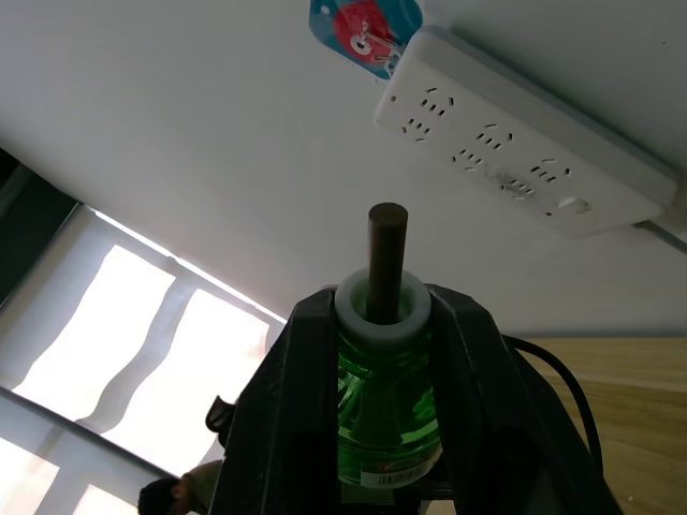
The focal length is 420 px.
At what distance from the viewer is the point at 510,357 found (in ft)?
0.225

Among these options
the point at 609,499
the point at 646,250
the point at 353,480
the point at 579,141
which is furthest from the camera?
the point at 646,250

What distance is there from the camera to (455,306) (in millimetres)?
83

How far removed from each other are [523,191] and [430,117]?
0.254 feet

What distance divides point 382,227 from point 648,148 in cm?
22.8

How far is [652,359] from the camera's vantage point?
0.415 metres

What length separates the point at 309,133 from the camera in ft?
1.280

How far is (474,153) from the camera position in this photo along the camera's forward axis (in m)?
0.260

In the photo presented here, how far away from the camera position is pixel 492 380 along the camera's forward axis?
64mm

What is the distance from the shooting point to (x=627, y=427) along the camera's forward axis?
15.71 inches

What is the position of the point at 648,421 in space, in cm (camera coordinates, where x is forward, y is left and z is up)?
(38.2, -28.3, -15.4)

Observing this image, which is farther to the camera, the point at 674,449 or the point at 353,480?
the point at 674,449

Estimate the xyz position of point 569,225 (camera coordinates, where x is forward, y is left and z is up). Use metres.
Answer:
(0.278, -0.151, 0.019)

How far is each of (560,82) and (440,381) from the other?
0.205 metres

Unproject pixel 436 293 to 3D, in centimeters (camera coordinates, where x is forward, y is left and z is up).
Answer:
(9.1, -2.0, -0.8)

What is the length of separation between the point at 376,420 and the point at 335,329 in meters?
0.028

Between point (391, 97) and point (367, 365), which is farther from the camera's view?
point (391, 97)

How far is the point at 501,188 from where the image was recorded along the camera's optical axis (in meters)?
0.276

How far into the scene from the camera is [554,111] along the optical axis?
0.221m

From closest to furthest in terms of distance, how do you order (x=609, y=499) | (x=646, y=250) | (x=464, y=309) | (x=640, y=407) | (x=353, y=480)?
(x=609, y=499)
(x=464, y=309)
(x=353, y=480)
(x=646, y=250)
(x=640, y=407)

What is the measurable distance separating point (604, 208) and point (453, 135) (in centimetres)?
10.0

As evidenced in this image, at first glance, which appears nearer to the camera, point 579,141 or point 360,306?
point 360,306

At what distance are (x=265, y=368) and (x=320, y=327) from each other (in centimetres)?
1.3
